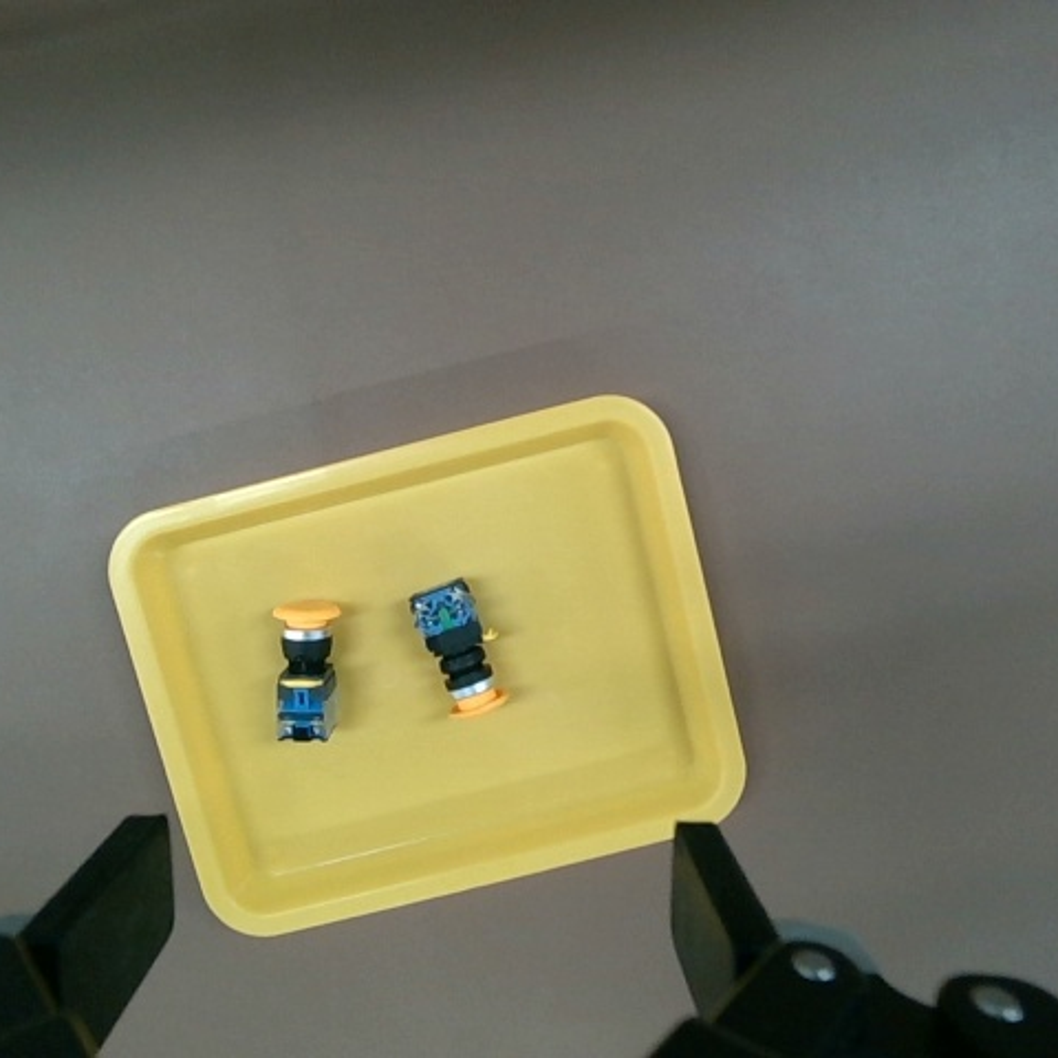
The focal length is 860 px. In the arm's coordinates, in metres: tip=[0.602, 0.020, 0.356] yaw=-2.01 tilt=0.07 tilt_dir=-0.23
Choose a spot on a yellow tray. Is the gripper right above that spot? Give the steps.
Yellow tray: pixel (554, 505)
Going straight down, the gripper lands at: (472, 607)
Error right in the image ≈ 0.049 m
Error up in the image ≈ 0.057 m
Image right, in the arm's axes = (cos(yaw), sin(yaw)) = (cos(-2.01), sin(-2.01)) = (-0.425, -0.905)
Image up, in the arm's axes = (-sin(yaw), cos(yaw)) = (0.905, -0.425)
Move = error right × image right + error up × image up = 0.049 × (-0.425, -0.905) + 0.057 × (0.905, -0.425) = (0.031, -0.069) m
Goal = tip + move = (0.602, 0.020) + (0.031, -0.069) = (0.633, -0.049) m
Length of the move = √(0.031² + (-0.069)²) = 0.076 m
Lined up (within 0.02 m)? 0.076 ≥ 0.02, so no
